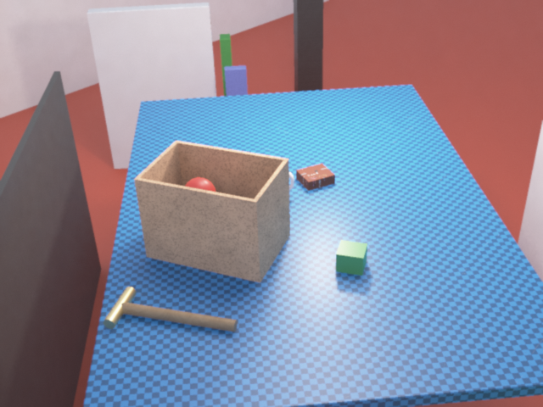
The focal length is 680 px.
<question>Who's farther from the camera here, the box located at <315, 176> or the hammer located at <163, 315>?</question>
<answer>The box.</answer>
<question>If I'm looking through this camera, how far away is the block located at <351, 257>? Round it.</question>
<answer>Approximately 5 ft.</answer>
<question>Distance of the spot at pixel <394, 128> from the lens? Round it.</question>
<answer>Approximately 7 ft.</answer>
